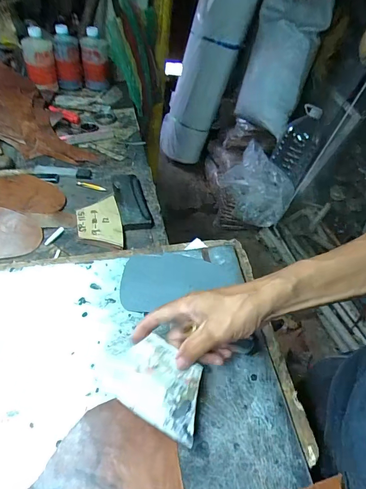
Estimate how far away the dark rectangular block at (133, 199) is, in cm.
62.6
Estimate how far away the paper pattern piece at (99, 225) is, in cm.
58.0
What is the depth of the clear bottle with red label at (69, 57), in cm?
92.1
